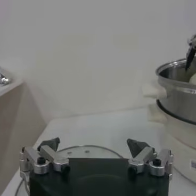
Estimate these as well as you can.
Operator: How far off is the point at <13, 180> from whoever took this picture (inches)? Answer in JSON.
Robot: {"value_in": 18.4}
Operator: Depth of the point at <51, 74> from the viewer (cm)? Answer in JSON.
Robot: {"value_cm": 72.9}
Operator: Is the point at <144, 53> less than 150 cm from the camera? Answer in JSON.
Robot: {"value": true}
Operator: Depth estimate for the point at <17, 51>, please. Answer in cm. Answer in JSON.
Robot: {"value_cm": 70.0}
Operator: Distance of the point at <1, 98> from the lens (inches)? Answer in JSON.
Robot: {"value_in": 30.1}
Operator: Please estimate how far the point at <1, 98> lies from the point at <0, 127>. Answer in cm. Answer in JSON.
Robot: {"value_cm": 15.0}
